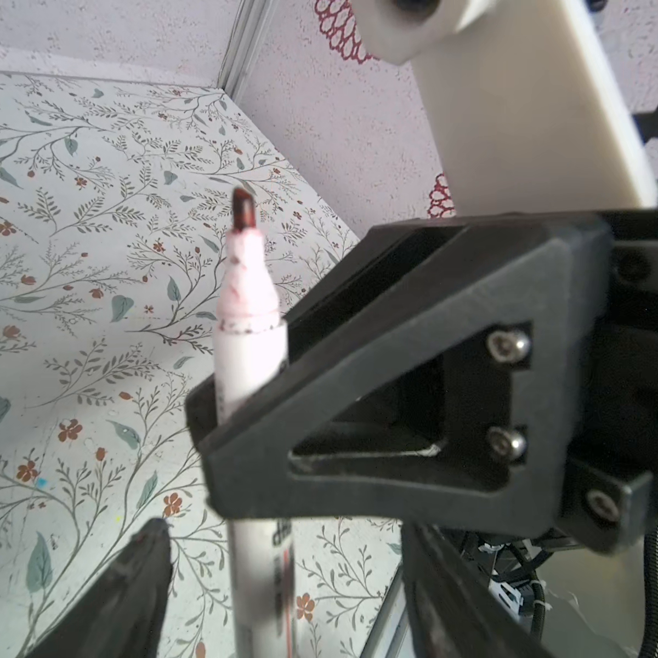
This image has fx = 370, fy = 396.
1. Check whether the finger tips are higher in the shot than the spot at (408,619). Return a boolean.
true
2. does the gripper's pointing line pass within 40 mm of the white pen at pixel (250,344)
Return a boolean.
false
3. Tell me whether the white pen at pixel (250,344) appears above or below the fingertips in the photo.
above
